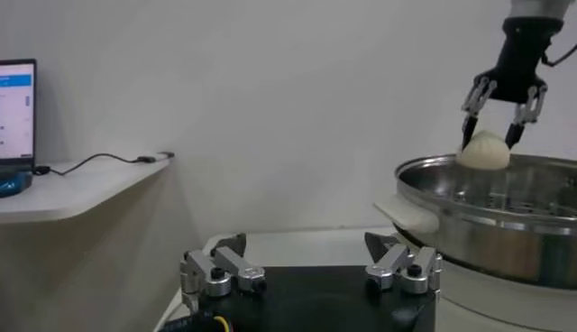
| sensor-to-spot at pixel (154, 306) distance | 84.3 cm |
| depth reading for the spot at pixel (71, 212) | 41.5 cm |
| distance camera to the spot at pixel (369, 200) | 74.7 cm |
| distance from the spot at pixel (71, 212) to the spot at pixel (320, 121) | 50.5 cm |
